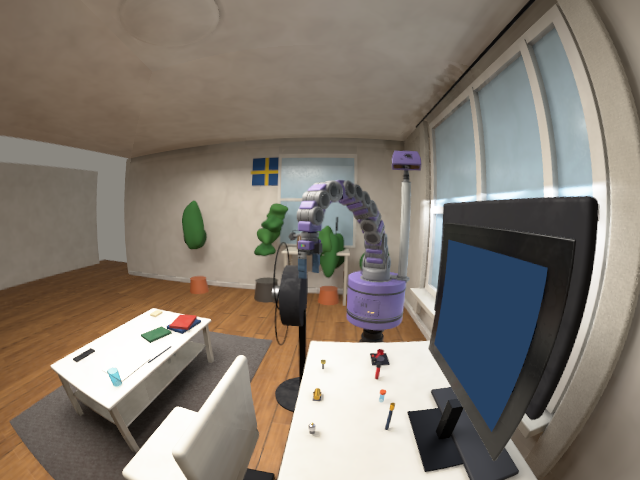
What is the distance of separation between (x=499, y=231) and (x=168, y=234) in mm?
5319

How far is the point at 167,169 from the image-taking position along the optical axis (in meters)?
4.300

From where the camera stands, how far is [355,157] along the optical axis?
3.979 meters

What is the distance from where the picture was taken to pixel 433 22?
1055mm

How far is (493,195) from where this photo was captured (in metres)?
1.408

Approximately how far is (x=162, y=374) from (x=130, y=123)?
3240 millimetres

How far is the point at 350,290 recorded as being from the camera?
1363 millimetres

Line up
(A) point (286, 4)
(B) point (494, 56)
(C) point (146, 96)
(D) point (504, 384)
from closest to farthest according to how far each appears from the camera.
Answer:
(D) point (504, 384) → (A) point (286, 4) → (B) point (494, 56) → (C) point (146, 96)

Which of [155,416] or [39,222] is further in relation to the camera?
[39,222]

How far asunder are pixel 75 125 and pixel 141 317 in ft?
9.584

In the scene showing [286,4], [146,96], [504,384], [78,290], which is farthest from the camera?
[78,290]

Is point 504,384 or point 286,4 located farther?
point 286,4

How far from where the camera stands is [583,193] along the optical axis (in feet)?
2.042

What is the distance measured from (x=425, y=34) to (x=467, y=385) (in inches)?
77.58

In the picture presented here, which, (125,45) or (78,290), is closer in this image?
(125,45)

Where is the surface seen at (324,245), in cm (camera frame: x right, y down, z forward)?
(6.3, 7.7, 348.8)

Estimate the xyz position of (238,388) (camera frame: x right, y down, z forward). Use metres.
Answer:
(-0.266, 0.484, 0.681)

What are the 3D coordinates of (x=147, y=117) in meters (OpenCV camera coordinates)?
(-2.299, -1.633, 2.470)

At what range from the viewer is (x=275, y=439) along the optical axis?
3.946 ft

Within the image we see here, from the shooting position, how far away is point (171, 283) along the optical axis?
14.108ft

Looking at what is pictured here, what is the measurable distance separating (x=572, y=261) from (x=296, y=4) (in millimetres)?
1739

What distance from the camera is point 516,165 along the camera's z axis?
3.672 feet

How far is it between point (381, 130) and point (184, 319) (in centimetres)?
356.7
